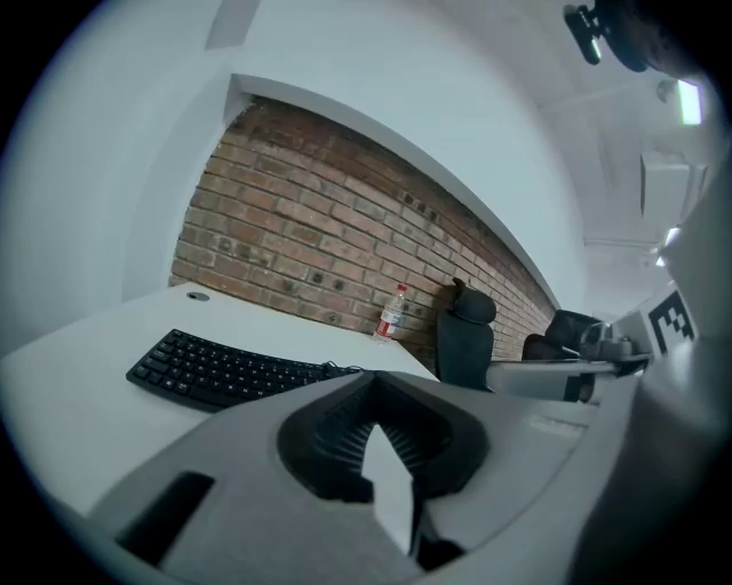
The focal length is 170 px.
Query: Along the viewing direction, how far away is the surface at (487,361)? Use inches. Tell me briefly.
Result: From the viewpoint of this photo, the surface at (487,361) is 31.6 inches away.
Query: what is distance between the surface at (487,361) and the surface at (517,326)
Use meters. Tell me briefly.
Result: A string stretched from the surface at (487,361) to the surface at (517,326) would measure 0.862 meters.
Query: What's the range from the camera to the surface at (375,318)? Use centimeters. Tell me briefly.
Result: The range from the camera to the surface at (375,318) is 73.8 centimeters.
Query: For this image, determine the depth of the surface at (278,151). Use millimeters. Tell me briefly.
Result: In this image, the depth of the surface at (278,151) is roughly 493 millimeters.
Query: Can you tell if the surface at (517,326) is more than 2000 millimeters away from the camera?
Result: no
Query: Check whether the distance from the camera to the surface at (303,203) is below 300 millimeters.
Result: no
